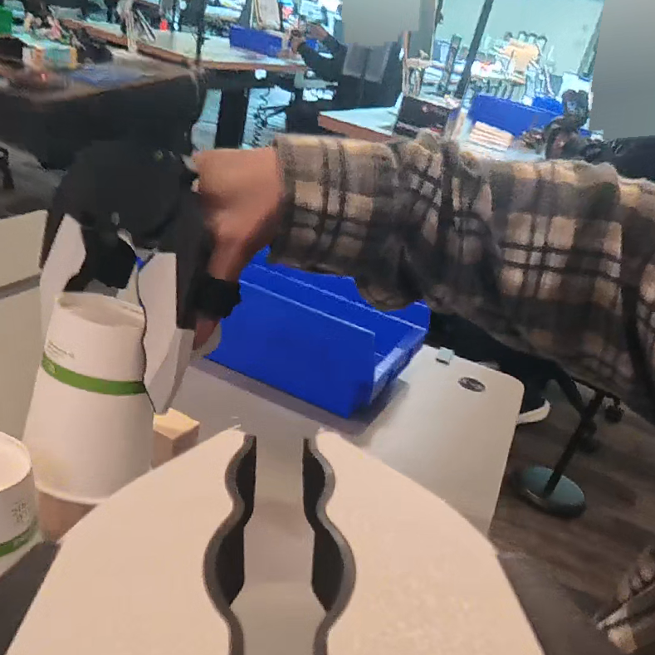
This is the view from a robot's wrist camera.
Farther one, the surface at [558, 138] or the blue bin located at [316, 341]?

The surface at [558, 138].

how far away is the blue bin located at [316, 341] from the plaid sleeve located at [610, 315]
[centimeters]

31.1 cm.

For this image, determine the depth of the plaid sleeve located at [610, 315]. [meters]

0.425 m.

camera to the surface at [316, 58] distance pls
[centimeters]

464.7 cm.

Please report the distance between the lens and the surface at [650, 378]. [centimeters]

42.7 cm.

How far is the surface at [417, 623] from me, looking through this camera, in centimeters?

7.7 cm.

